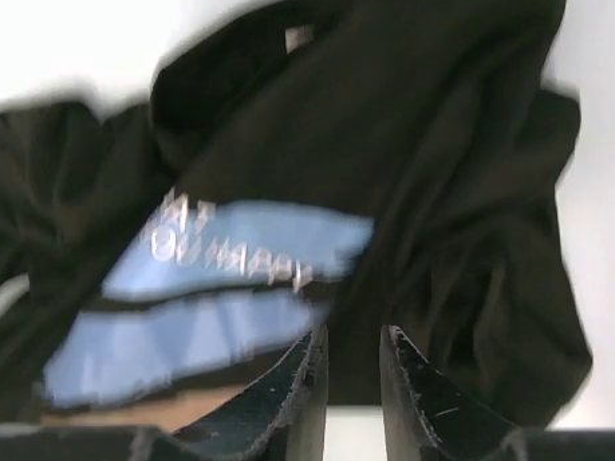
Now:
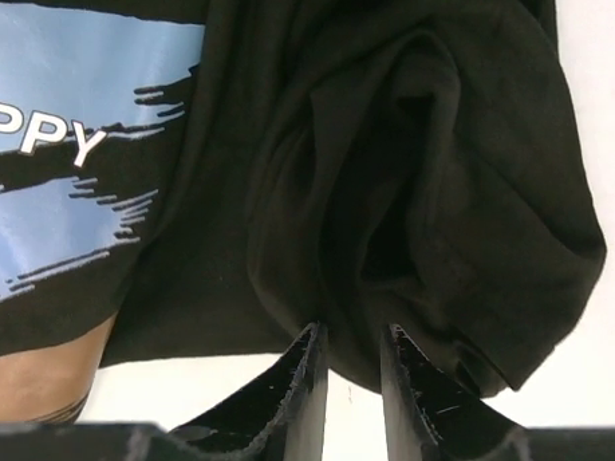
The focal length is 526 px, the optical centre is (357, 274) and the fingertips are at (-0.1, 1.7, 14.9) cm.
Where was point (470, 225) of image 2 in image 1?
[508, 343]
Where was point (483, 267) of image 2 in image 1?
[514, 368]
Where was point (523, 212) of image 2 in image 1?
[539, 337]
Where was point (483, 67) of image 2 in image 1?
[519, 255]
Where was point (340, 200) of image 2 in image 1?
[436, 324]
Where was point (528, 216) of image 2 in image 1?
[543, 336]
